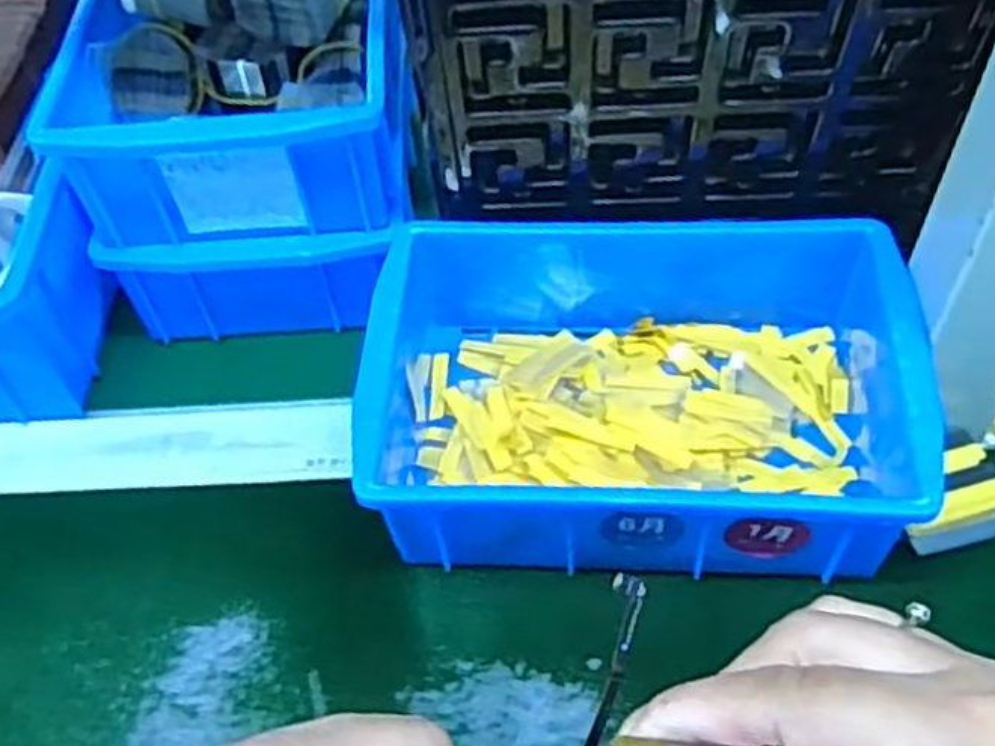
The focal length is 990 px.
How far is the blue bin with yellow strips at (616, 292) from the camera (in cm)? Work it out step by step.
Edges: (350, 407), (942, 407)
Real size ≈ 23.5 cm
Size in the image = 942 - 350 = 592 px
Distance = focal length × real size / size in the image = 990 × 23.5 / 592 = 39.3 cm
